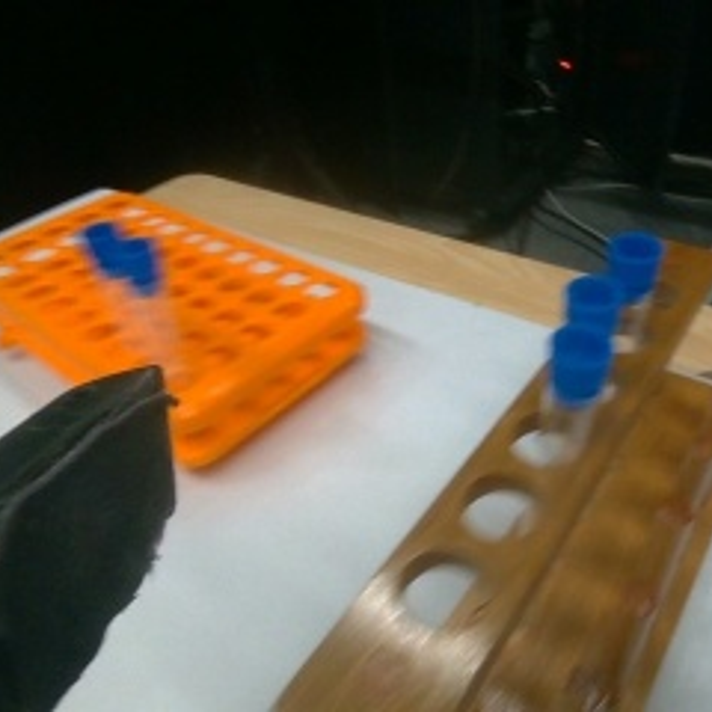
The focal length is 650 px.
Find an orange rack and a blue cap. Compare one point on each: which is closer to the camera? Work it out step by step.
Orange rack: at (262, 310), depth: about 32.7 cm
Blue cap: at (577, 345), depth: about 16.9 cm
Comparison: 16.9 < 32.7
Answer: blue cap
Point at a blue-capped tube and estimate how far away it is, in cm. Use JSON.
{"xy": [633, 244], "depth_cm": 20.4}
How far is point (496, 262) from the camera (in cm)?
48.1
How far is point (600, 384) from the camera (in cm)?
16.6
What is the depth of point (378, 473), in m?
0.300
